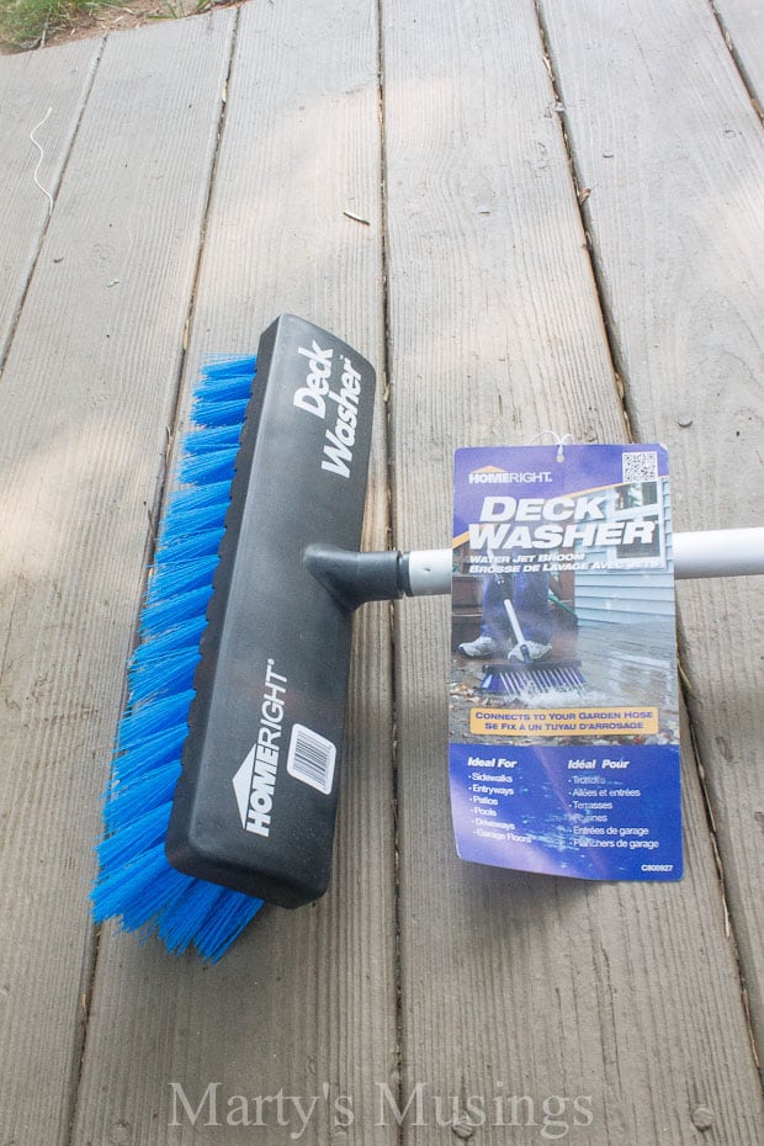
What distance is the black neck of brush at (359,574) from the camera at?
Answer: 0.677 m
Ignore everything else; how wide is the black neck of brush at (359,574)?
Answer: 0.027 m
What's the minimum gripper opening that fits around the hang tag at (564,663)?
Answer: 0.100 m
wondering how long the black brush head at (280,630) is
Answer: 0.255 m
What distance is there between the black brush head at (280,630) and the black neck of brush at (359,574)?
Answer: 0.048 m
